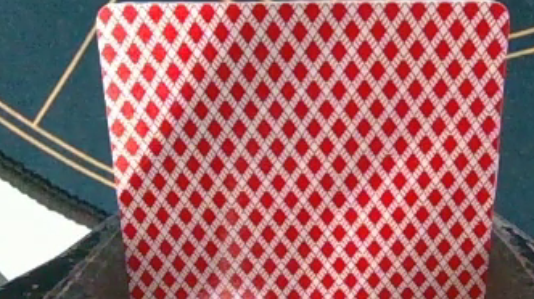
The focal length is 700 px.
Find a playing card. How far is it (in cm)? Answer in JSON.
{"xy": [306, 111], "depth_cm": 11.0}
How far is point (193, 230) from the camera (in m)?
0.116
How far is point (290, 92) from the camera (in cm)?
10.9
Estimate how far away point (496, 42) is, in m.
0.106
